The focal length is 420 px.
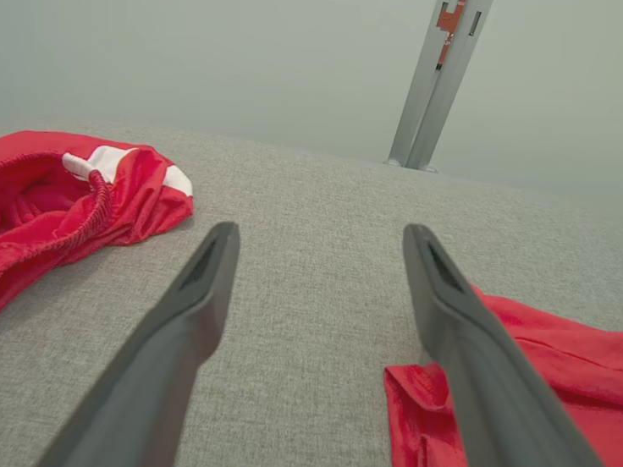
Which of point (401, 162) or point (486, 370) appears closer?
point (486, 370)

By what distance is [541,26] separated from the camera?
1.964 ft

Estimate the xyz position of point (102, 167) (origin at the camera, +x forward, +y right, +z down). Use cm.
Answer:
(25.6, -13.1, -4.2)

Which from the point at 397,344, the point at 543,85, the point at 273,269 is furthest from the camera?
the point at 543,85

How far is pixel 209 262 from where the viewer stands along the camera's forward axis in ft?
0.29

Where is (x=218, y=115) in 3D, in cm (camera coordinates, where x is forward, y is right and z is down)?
(68.7, -15.6, -20.0)

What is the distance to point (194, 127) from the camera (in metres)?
0.70

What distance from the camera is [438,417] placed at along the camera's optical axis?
0.591ft

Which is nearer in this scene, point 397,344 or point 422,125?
point 397,344

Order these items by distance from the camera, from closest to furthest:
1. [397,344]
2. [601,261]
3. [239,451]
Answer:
[239,451] < [397,344] < [601,261]

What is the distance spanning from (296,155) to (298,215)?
0.380 feet

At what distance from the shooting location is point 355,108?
676mm

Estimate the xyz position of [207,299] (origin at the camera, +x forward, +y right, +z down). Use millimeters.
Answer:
(80, -20, 13)

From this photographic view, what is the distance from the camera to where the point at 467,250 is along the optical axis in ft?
1.00

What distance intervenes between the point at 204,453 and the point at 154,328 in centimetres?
11.9

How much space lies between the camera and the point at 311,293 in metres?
0.24

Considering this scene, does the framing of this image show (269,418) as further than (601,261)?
No

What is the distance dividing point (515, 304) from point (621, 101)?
2.065 feet

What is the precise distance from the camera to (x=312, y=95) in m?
0.66

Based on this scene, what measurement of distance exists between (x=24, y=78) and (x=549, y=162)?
0.91 m

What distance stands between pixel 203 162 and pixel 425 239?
0.938ft

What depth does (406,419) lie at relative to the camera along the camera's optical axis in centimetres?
18.8

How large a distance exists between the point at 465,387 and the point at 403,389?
135 mm
